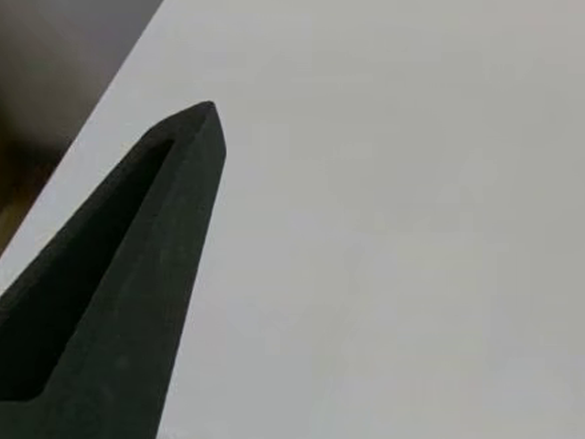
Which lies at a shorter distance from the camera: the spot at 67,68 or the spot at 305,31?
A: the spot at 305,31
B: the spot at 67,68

A

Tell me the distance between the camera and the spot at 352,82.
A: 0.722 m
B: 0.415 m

B

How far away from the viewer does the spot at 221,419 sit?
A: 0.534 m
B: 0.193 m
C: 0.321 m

C

